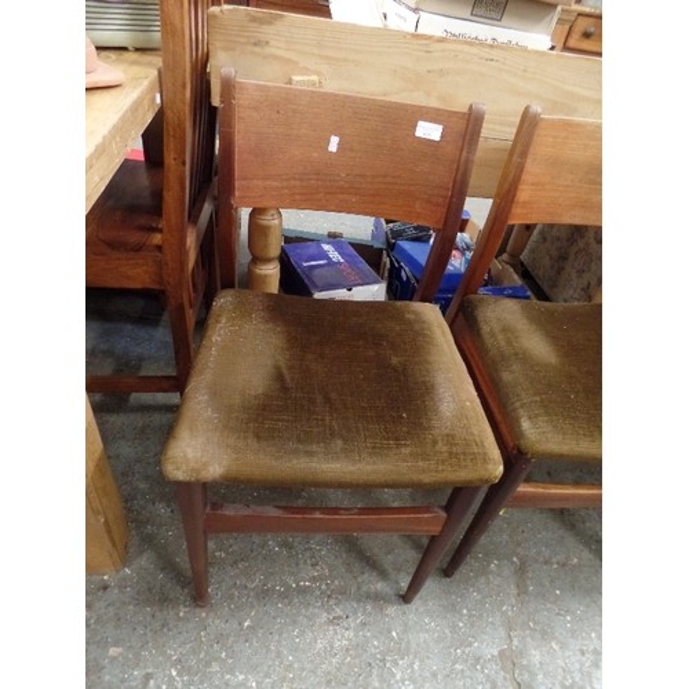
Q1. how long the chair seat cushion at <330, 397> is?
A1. approx. 403mm

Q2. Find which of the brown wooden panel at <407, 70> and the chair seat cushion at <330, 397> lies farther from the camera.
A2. the brown wooden panel

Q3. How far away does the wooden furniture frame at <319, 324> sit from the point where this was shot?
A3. approx. 1026mm

